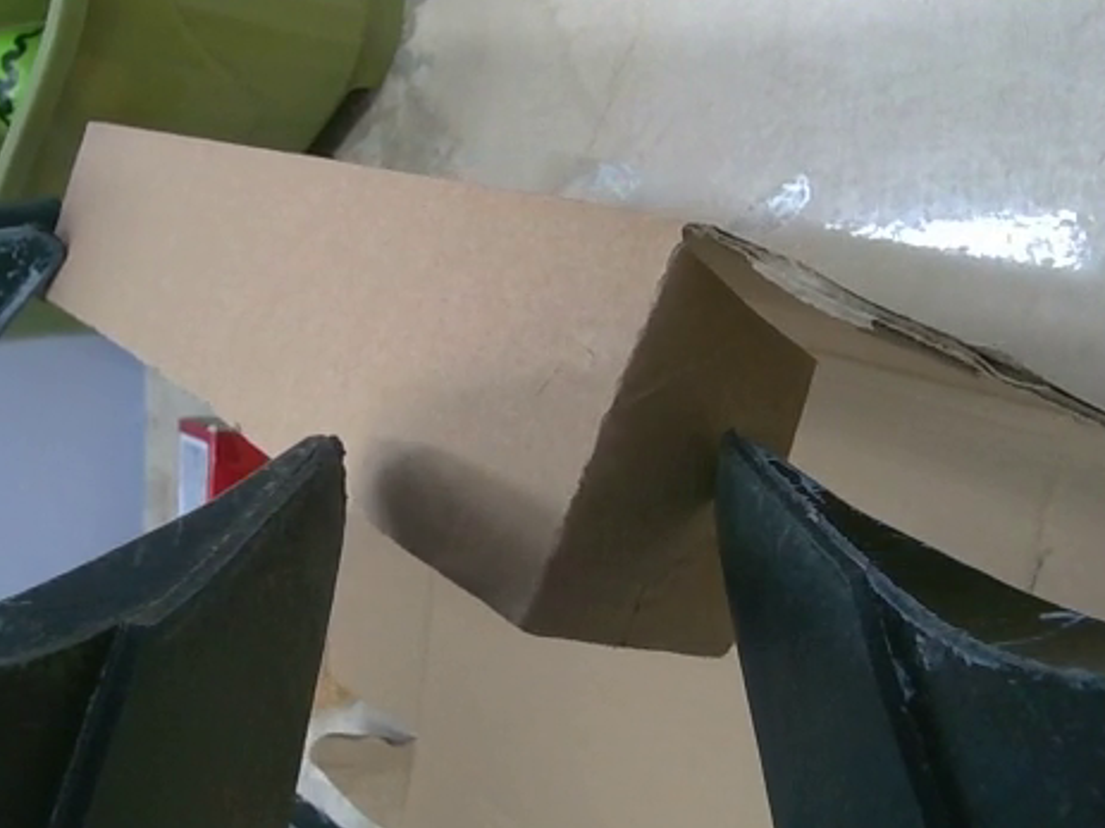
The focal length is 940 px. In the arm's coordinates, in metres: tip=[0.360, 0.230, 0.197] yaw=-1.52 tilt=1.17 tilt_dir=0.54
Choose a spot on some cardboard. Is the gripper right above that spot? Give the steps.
Cardboard: at (528, 363)
Going straight down, the gripper lands at: (525, 454)
Error right in the image ≈ 0.011 m
Error up in the image ≈ 0.013 m
Image right, in the arm's axes = (cos(yaw), sin(yaw)) = (cos(-1.52), sin(-1.52)) = (0.051, -0.999)
Image up, in the arm's axes = (-sin(yaw), cos(yaw)) = (0.999, 0.051)
Move = error right × image right + error up × image up = 0.011 × (0.051, -0.999) + 0.013 × (0.999, 0.051) = (0.014, -0.010) m
Goal = tip + move = (0.360, 0.230) + (0.014, -0.010) = (0.374, 0.220) m
Distance to move = √(0.014² + (-0.010)²) = 0.017 m
Lined up (within 0.02 m)? 0.017 < 0.02, so yes
